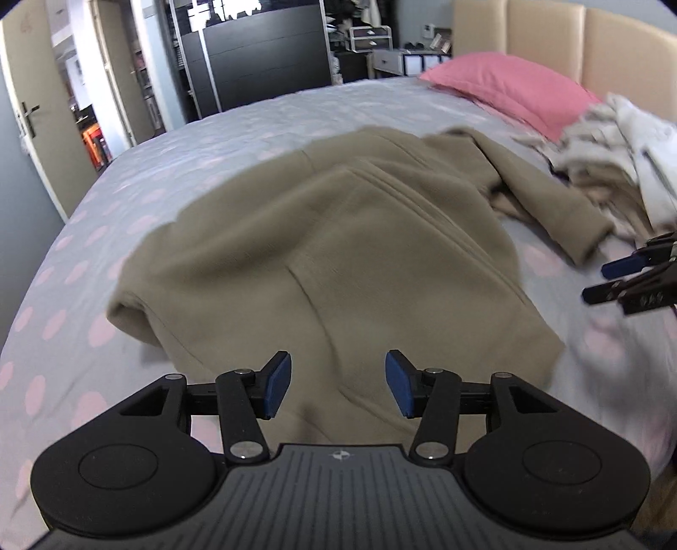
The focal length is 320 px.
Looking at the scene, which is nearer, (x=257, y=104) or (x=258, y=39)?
(x=257, y=104)

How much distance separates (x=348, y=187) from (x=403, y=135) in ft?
0.88

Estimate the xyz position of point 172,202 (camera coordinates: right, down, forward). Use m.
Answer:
(-0.393, -0.185, 0.643)

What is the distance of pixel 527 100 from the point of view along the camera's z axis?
764mm

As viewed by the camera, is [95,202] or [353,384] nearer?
[353,384]

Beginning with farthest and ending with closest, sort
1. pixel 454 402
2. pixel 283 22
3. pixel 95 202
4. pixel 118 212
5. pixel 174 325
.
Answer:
1. pixel 283 22
2. pixel 95 202
3. pixel 118 212
4. pixel 174 325
5. pixel 454 402

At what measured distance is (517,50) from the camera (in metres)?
1.00

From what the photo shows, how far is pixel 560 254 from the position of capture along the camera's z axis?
38.7 cm

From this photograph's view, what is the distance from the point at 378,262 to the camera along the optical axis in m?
0.27

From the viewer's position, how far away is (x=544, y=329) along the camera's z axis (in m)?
0.24

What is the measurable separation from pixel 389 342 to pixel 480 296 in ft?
0.30

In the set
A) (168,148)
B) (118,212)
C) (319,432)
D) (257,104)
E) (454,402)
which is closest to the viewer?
(454,402)

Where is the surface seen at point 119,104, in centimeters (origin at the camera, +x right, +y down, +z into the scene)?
(-244.0, -195.1, 239.1)

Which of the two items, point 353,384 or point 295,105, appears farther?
point 295,105

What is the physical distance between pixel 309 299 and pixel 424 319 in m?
0.10

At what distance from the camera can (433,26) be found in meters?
1.58

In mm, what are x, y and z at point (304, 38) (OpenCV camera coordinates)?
(-274, -1817, 1816)

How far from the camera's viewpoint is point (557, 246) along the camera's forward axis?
398 millimetres

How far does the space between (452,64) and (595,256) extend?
3.533 ft

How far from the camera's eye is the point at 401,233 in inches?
10.80

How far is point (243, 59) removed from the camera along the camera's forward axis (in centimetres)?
180.2

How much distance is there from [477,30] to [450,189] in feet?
5.22

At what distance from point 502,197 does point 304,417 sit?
0.45 m
